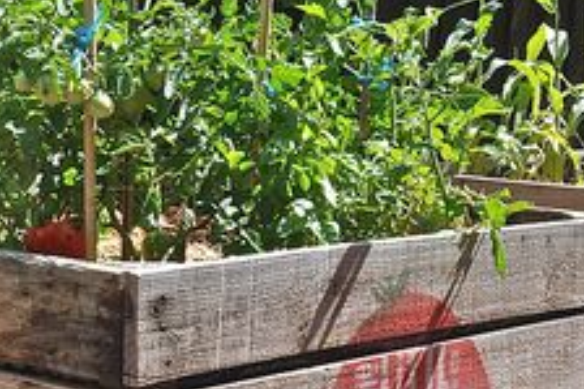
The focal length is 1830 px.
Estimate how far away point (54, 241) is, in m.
2.904
